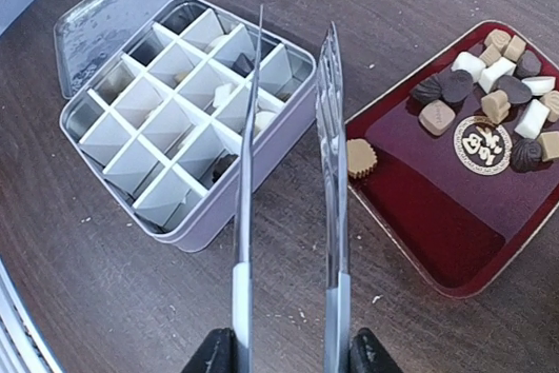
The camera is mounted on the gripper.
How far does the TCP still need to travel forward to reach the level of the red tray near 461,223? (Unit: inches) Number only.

5.8

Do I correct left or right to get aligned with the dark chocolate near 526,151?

right

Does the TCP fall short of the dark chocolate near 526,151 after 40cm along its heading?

No

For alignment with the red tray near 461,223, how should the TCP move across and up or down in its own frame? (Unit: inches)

right 5.4, down 2.6

